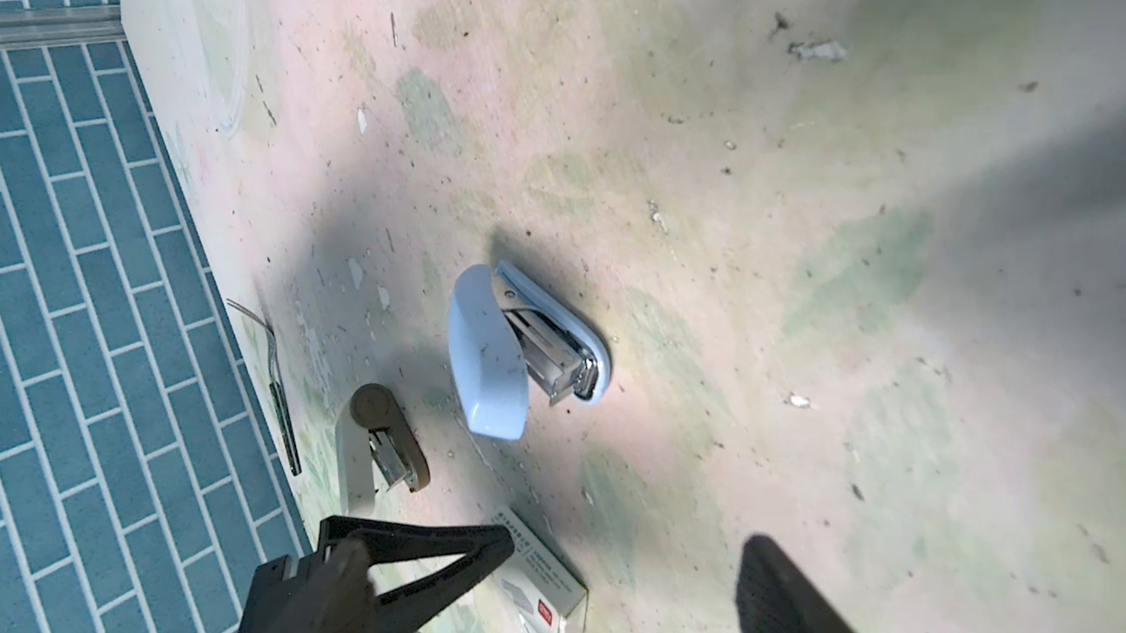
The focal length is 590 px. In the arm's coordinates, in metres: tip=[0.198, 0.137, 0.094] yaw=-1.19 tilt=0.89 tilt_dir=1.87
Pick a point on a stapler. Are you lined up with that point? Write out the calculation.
Stapler: at (517, 334)
Where the gripper would land if it went straight down: (805, 366)
Offset right in the picture ≈ -0.088 m
Offset up in the picture ≈ -0.027 m, after correcting for the viewing angle (in raw pixels, the point is above the landing spot)
Picture right, in the arm's axes = (cos(yaw), sin(yaw)) = (cos(-1.19), sin(-1.19)) = (0.372, -0.928)
Picture up, in the arm's axes = (-sin(yaw), cos(yaw)) = (0.928, 0.372)
Move = offset right × picture right + offset up × picture up = -0.088 × (0.372, -0.928) + (-0.027) × (0.928, 0.372) = (-0.058, 0.072) m
New position = tip + move = (0.198, 0.137) + (-0.058, 0.072) = (0.140, 0.209) m
Length of the move = √((-0.058)² + 0.072²) = 0.092 m
Lined up (within 0.02 m)? 0.092 ≥ 0.02, so no
